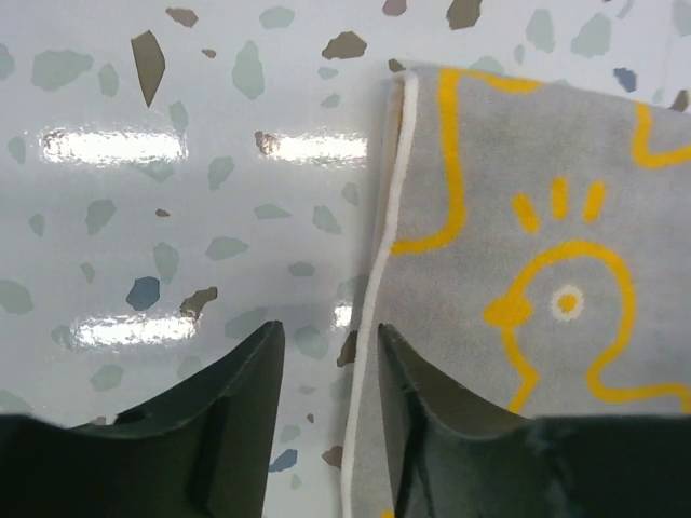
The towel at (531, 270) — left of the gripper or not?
No.
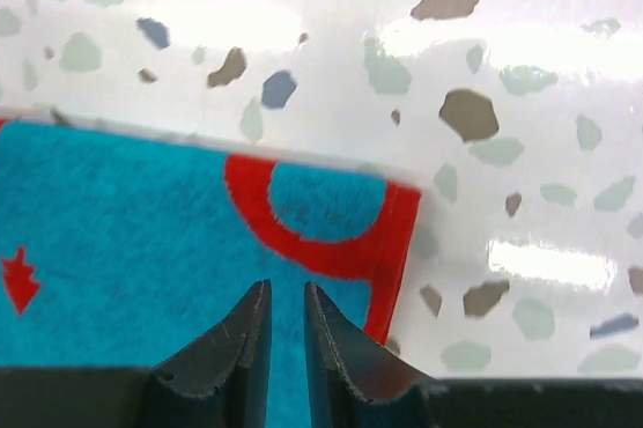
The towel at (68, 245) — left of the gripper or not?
Yes.
